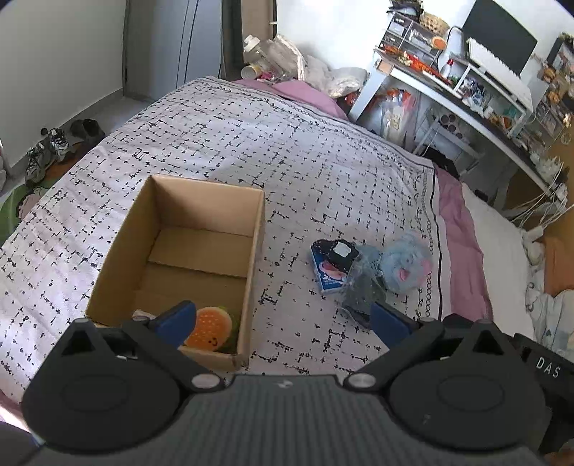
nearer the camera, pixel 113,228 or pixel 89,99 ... pixel 113,228
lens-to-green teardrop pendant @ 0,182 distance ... green teardrop pendant not found
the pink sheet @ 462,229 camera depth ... 539 millimeters
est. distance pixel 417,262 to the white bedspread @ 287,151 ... 347 millimeters
